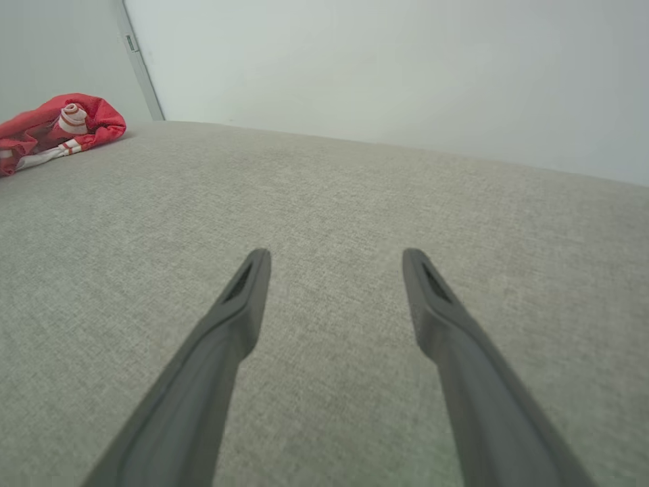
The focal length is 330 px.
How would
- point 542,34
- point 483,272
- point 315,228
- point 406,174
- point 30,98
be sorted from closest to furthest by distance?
point 483,272, point 315,228, point 406,174, point 542,34, point 30,98

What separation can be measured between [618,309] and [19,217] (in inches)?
15.29

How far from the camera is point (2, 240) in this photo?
0.230 metres

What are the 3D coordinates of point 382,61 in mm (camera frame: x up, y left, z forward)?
(269, -86, 479)

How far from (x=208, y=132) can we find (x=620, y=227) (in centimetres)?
42.2

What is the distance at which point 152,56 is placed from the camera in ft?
2.554

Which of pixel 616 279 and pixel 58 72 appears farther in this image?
pixel 58 72

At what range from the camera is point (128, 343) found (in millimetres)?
145

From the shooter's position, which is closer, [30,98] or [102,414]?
[102,414]

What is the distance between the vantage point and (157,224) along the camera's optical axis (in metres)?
0.222

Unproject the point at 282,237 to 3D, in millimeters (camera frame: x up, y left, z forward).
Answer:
(4, 25, 196)

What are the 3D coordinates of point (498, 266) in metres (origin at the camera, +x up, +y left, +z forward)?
(-0.011, -0.086, 0.160)

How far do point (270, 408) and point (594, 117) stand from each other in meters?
0.471

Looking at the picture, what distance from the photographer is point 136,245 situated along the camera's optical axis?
0.666ft

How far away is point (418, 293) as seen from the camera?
3.41 inches

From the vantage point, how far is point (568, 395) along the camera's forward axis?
0.106 m

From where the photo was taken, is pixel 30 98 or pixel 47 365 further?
pixel 30 98

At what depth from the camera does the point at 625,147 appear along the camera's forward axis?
14.40 inches

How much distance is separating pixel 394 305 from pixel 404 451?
5.9cm

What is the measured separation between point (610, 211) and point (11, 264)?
37.6 centimetres

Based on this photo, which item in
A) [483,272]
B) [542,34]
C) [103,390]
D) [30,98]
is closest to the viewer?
[103,390]

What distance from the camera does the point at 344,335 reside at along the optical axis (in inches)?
5.33
